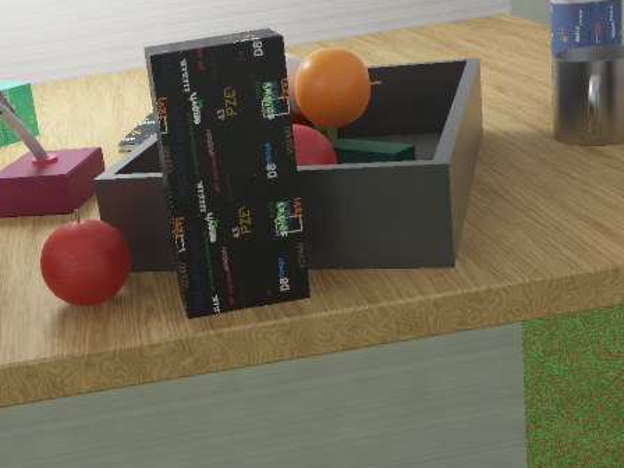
Any idea how far the block @ (371,151) is from the surface at (170,194)? A rough figure will do. Tell me briefly. -> Somewhere around 34 cm.
depth from camera for the block @ (371,151)
A rough figure will do. Tell me briefly. -> Roughly 97 cm from the viewpoint.
Check which of the surface at (148,158) and the surface at (230,318) is farther from the camera. Answer in a sentence. -> The surface at (148,158) is more distant.
which is deeper the surface at (202,268) or the surface at (146,123)
Tell me briefly. -> The surface at (146,123), I'd say.
What is the depth value of the surface at (392,226)? A rough figure will do. Tell me briefly. -> 73 cm or so.
What's the distance to the surface at (170,194) from the camera position? A rough figure will do. Tell me briefly. -> About 66 cm from the camera.
Tell me if the surface at (546,63) is beyond 80 cm from the camera. -> yes
